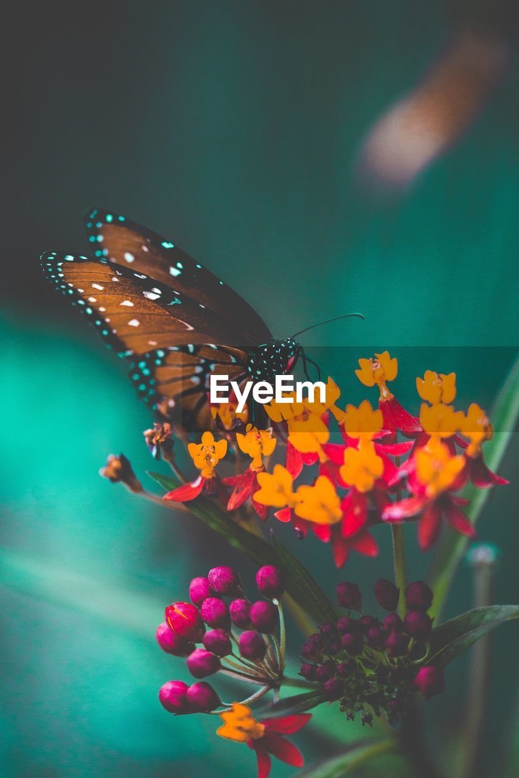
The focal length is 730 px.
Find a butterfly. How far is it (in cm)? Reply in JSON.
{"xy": [165, 318], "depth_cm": 13.4}
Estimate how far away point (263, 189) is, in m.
0.139
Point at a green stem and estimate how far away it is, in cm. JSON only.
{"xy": [399, 564], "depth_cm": 10.5}
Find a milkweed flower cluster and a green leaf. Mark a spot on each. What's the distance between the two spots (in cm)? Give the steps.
Milkweed flower cluster: pixel (353, 461), depth ≈ 9.8 cm
Green leaf: pixel (247, 545), depth ≈ 11.3 cm
Difference in the image plane ≈ 2.0 cm
Depth difference = 11.3 - 9.8 = 1.5 cm
Total distance = sqrt(difference in the image plane^2 + depth difference^2) = sqrt(2.0^2 + 1.5^2) = 2.5 cm
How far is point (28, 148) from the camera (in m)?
0.145
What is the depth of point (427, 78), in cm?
13.1
